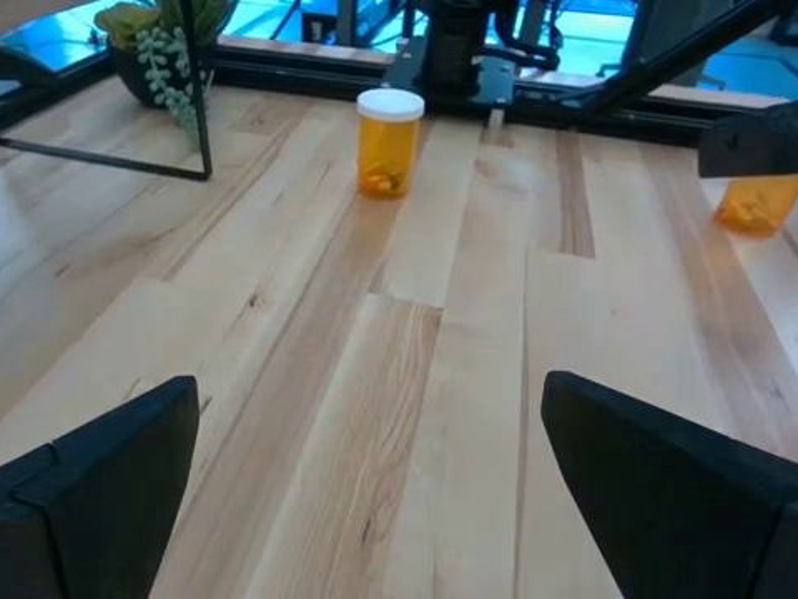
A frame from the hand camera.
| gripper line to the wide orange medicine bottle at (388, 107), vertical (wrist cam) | Up by 5.7 cm. |
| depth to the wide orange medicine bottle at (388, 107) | 36.0 cm. |
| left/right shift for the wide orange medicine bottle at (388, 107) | Right by 3.4 cm. |
